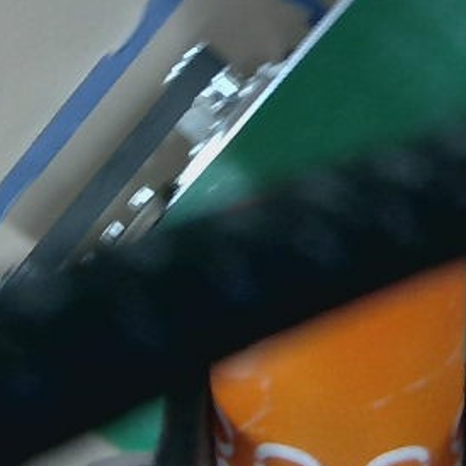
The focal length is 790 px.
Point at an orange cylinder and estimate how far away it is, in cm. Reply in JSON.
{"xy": [339, 414], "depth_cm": 12.3}
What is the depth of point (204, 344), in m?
0.12
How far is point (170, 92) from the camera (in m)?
0.32
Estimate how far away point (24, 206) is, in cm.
32.5
